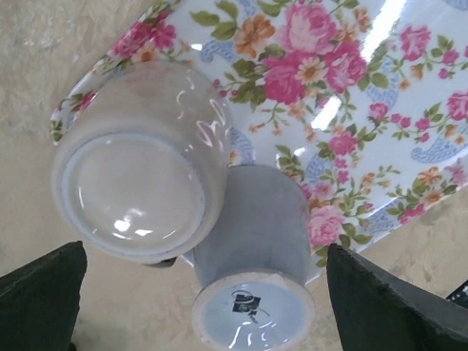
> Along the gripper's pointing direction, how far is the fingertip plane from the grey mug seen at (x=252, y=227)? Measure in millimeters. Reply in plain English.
54 mm or so.
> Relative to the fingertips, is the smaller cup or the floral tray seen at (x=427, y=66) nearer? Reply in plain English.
The smaller cup is the closer one.
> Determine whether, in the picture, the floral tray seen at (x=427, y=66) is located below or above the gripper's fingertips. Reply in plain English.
The floral tray seen at (x=427, y=66) appears above the gripper's fingertips in the picture.
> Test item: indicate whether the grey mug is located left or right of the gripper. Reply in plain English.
Right, judging by the image.
